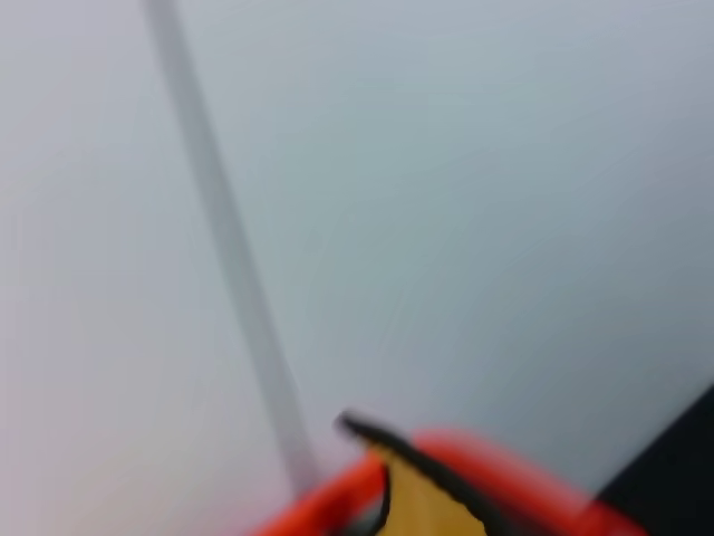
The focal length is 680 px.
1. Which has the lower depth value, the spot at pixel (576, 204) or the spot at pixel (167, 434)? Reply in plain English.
Between the spot at pixel (576, 204) and the spot at pixel (167, 434), the one closer to the camera is the spot at pixel (167, 434).
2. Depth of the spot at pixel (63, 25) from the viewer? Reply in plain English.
The distance between the lens and the spot at pixel (63, 25) is 25 centimetres.
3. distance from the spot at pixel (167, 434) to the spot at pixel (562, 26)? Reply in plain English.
The straight-line distance between the spot at pixel (167, 434) and the spot at pixel (562, 26) is 29 centimetres.
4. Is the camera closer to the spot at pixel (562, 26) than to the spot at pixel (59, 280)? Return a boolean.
False
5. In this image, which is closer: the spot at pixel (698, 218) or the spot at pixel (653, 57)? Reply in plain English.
Weighing the spot at pixel (698, 218) against the spot at pixel (653, 57) for camera distance, the nearer is the spot at pixel (653, 57).
